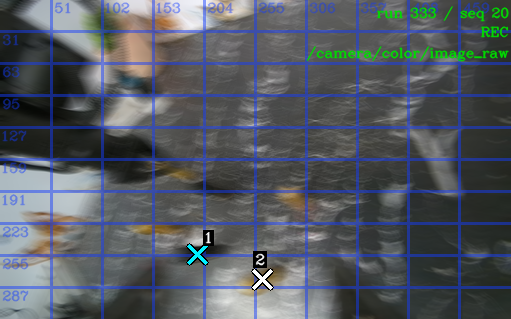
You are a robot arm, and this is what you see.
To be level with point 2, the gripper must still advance 5.7 cm.
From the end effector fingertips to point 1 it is 17.6 cm.
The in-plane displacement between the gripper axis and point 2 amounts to 1.5 cm to the right and 10.6 cm down.
